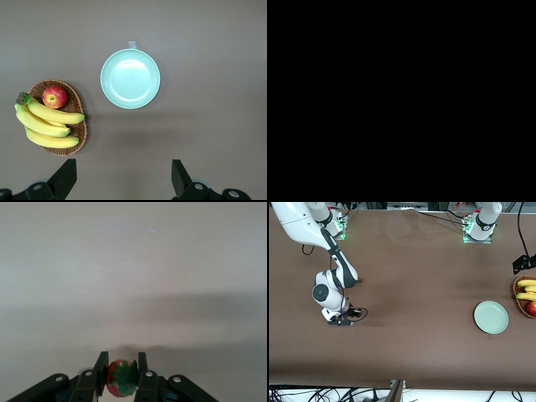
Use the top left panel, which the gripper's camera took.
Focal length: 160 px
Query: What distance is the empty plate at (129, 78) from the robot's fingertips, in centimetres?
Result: 41.2 cm, roughly.
